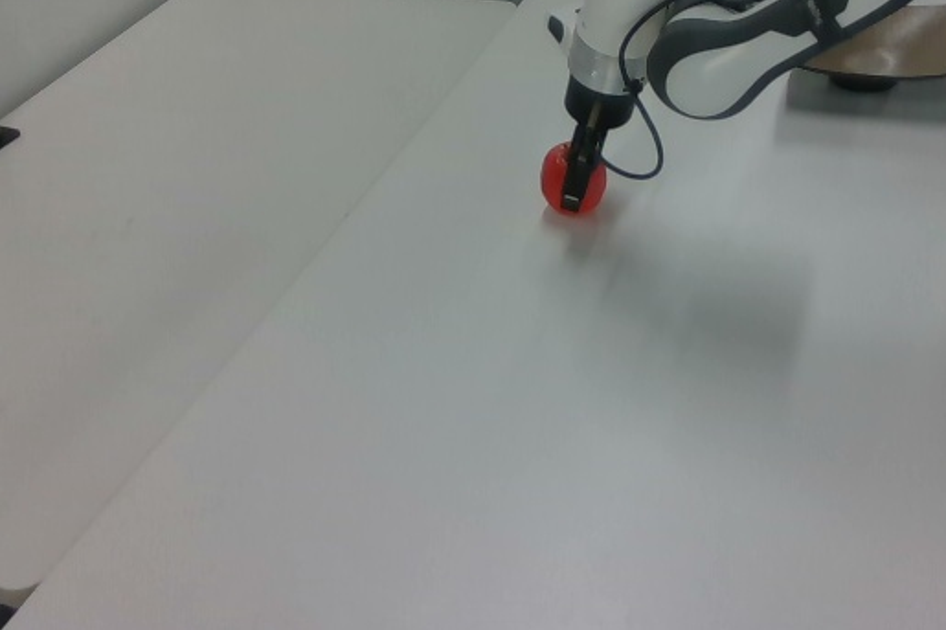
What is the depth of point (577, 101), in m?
1.156
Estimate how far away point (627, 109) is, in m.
1.159
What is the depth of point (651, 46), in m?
1.092
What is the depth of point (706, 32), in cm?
96.6
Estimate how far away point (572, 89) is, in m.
1.157
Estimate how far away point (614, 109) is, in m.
1.149
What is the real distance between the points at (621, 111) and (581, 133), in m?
0.050
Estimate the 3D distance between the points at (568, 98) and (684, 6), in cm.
19.4
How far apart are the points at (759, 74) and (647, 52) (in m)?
0.156
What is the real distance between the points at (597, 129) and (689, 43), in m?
0.213
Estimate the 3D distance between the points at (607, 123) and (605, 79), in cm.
6.6
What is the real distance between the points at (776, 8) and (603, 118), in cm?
26.0
